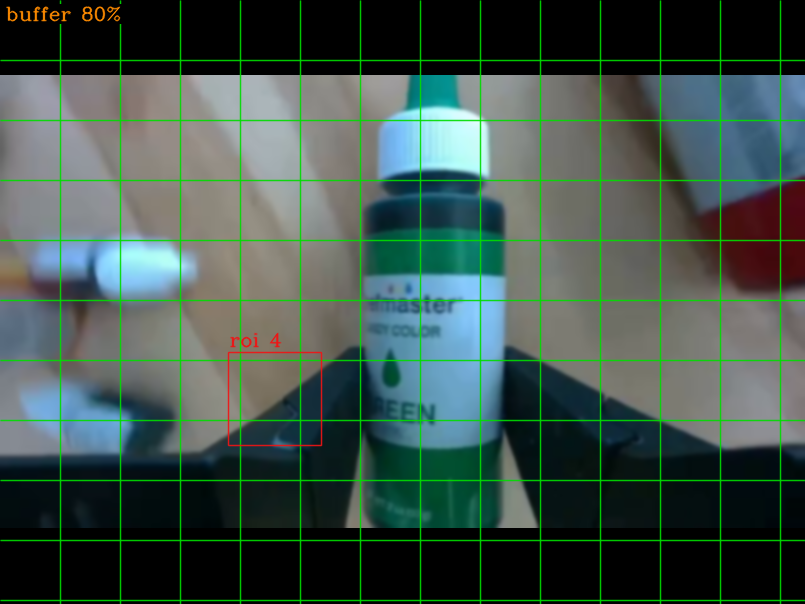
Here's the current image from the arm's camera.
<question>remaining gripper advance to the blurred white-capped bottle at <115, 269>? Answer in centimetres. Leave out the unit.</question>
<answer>1.3</answer>
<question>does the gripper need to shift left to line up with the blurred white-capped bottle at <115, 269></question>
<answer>yes</answer>
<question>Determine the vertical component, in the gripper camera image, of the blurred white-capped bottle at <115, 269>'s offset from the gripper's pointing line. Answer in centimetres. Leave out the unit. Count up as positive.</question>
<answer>+2.4</answer>
